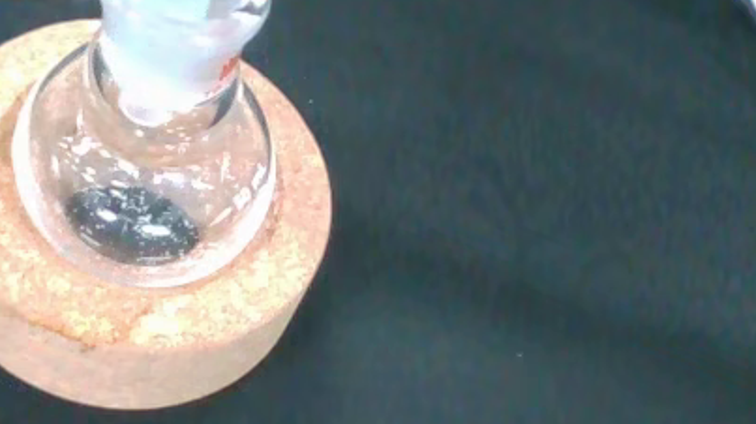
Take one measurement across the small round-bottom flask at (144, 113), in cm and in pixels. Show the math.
Real span ≈ 4.6 cm
Opposite edges: (20, 118), (262, 110)
Span in the image = √((262 - 20)² + (118 - 110)²) = 242 px
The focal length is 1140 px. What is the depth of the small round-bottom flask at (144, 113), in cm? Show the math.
Depth = focal length × real span / span in the image = 1140 × 4.6 / 242 = 21.7 cm
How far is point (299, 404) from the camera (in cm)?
25.1
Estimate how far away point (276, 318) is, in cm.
23.0
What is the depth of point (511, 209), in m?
0.30
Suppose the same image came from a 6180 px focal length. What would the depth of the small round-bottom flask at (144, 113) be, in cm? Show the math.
Depth = focal length × real span / span in the image = 6180 × 4.6 / 242 = 117.5 cm
